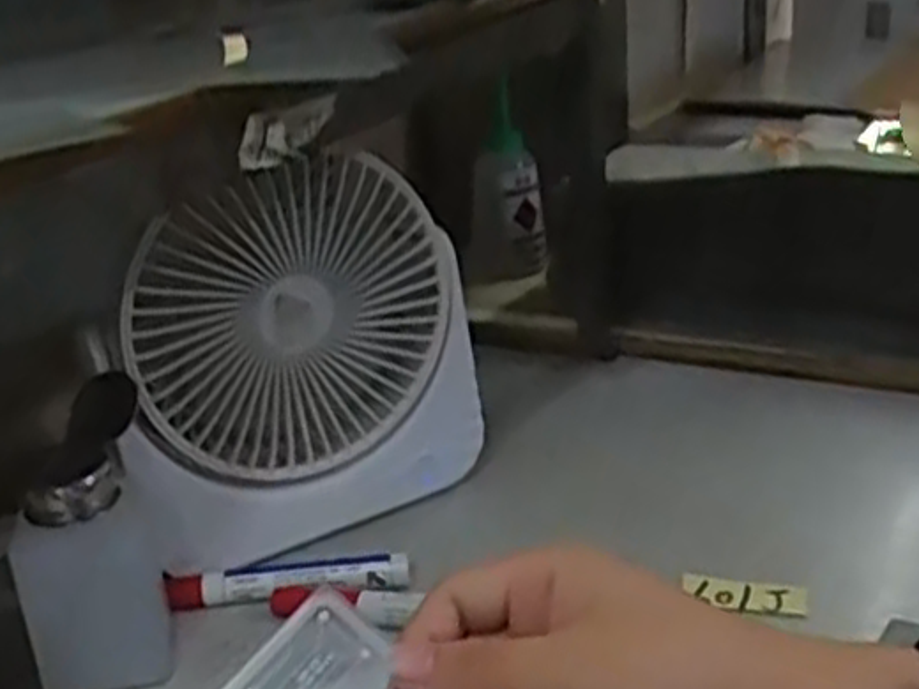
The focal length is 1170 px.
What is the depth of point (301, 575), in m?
0.548
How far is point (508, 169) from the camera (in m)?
0.904
